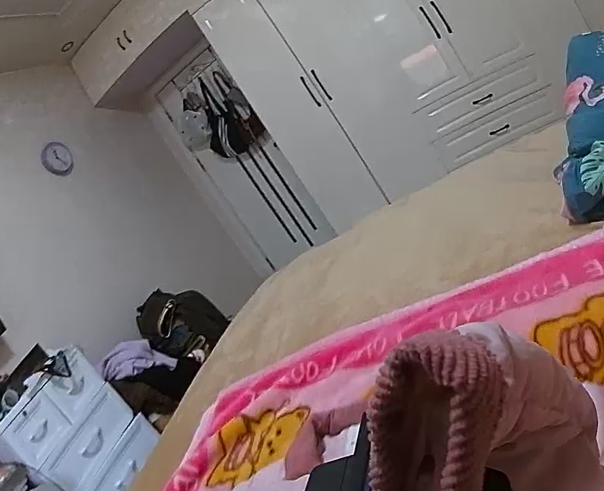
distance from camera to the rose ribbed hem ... 0.07 m
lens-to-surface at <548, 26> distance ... 2.06 m
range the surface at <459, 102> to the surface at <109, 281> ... 2.30 m
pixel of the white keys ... can't see any white keys
